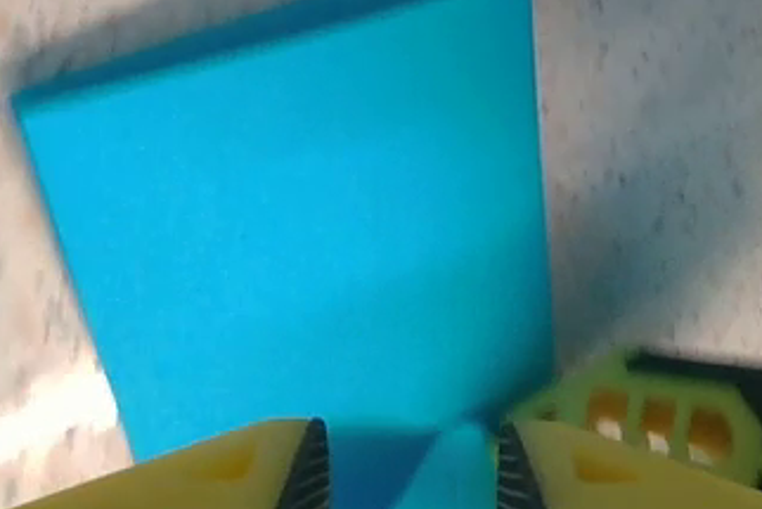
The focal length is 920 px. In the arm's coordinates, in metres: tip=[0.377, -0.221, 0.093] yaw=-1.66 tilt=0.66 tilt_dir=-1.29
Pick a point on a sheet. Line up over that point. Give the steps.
Sheet: pixel (294, 200)
Spot straight below the gripper: (150, 243)
Gap right in the image ≈ 0.026 m
Gap up in the image ≈ 0.003 m
Image right, in the arm's axes = (cos(yaw), sin(yaw)) = (cos(-1.66), sin(-1.66)) = (-0.089, -0.996)
Image up, in the arm's axes = (-sin(yaw), cos(yaw)) = (0.996, -0.089)
Move = gap right * image right + gap up * image up = 0.026 * (-0.089, -0.996) + 0.003 * (0.996, -0.089) = (0.001, -0.026) m
Goal = tip + move = (0.377, -0.221) + (0.001, -0.026) = (0.378, -0.247) m
Distance to move = sqrt(0.001^2 + (-0.026)^2) = 0.026 m
Lined up before the move (within 0.02 m)? 0.026 >= 0.02, so no
